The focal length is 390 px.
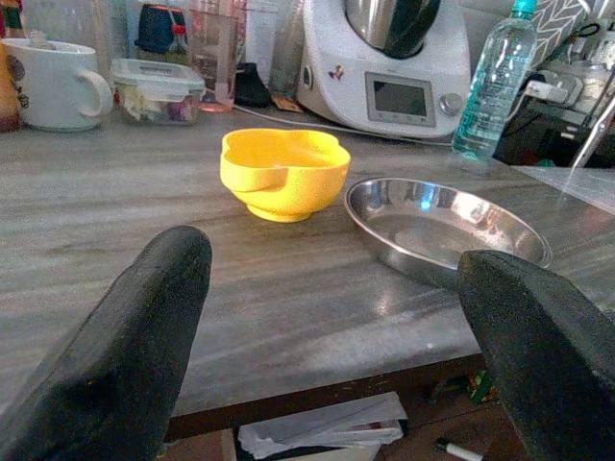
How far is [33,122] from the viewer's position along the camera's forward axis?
0.427 metres

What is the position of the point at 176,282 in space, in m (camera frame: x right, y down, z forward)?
(-0.027, 0.011, 0.079)

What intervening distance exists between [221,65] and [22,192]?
0.415 metres

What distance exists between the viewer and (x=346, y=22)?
25.70 inches

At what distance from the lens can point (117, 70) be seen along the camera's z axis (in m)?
0.495

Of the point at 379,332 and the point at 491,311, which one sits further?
the point at 379,332

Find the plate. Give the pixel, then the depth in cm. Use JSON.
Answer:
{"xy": [443, 228], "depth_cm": 34.9}

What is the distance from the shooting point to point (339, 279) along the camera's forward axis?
27.1cm

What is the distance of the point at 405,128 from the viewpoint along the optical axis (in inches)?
24.66

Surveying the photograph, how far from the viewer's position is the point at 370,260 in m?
0.295

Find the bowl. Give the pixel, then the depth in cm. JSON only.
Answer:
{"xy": [282, 172], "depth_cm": 27.7}

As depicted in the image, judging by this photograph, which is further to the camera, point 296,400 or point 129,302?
point 296,400

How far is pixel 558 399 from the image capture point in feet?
0.212

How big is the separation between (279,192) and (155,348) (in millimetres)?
224

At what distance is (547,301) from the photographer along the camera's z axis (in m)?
0.070

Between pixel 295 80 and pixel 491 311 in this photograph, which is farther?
pixel 295 80

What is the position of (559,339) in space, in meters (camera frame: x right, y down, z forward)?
(0.042, 0.019, 0.064)

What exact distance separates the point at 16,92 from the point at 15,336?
342 mm
